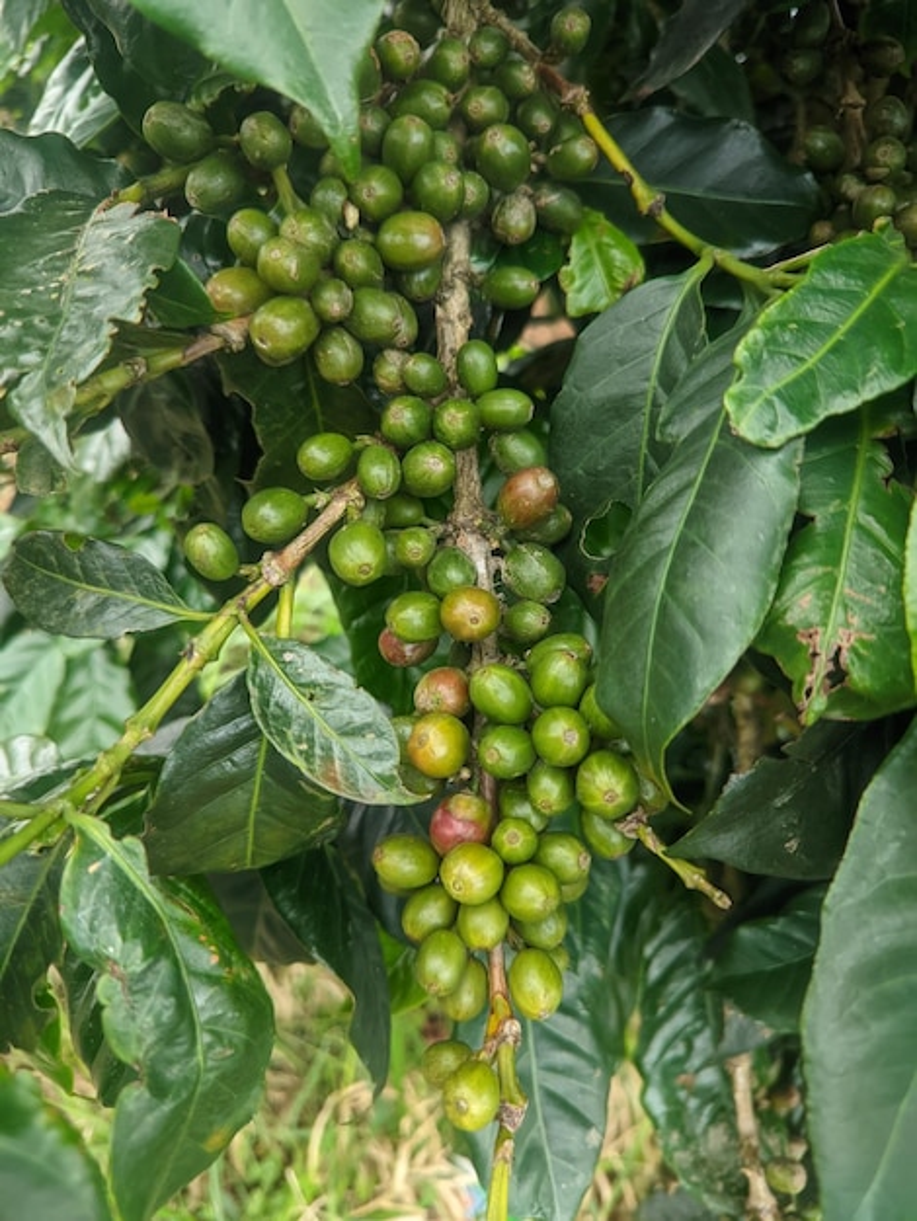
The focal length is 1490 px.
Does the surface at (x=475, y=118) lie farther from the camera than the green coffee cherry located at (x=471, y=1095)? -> yes
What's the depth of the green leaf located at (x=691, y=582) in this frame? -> 32 cm
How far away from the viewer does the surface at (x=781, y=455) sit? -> 32 cm
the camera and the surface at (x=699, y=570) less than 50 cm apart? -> yes
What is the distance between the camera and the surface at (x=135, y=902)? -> 33 cm
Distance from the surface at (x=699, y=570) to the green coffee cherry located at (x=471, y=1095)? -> 12 cm
